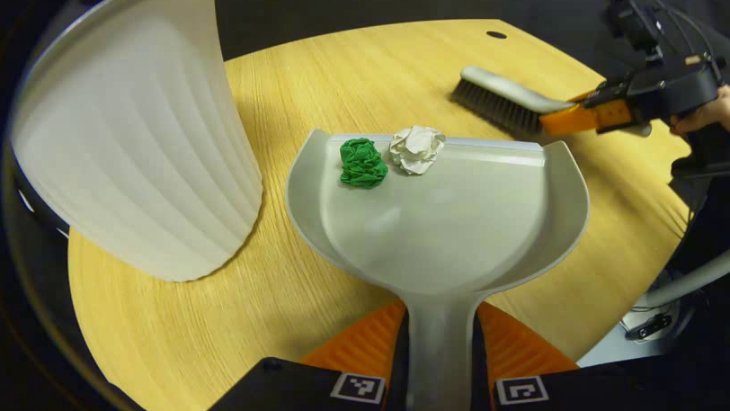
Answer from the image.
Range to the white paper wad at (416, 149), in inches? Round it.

approximately 7 in

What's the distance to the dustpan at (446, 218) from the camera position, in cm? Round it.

approximately 16 cm

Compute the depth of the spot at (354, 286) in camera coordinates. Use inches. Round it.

approximately 8 in

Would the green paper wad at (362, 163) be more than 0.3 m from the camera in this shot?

no

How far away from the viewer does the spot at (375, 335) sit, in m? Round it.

approximately 0.11 m

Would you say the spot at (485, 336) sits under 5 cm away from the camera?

no

